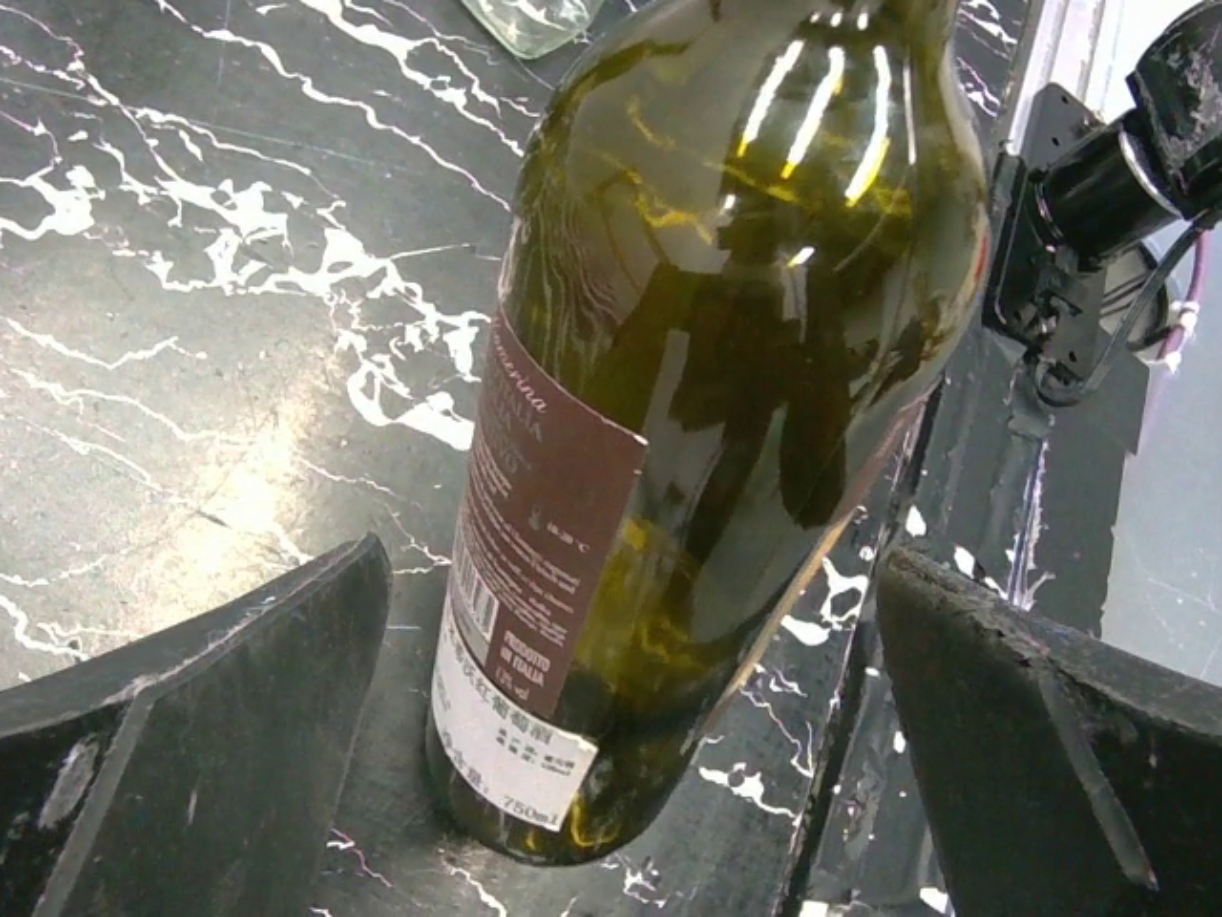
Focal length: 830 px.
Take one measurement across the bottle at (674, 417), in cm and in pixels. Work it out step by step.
Actual size ≈ 6.3 cm
Endpoints: (484, 380), (883, 459)
Apparent size = sqrt((883 - 484)^2 + (459 - 380)^2) = 407 px
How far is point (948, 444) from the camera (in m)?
0.389
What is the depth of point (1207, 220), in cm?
39.3
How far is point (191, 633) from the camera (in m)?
0.101
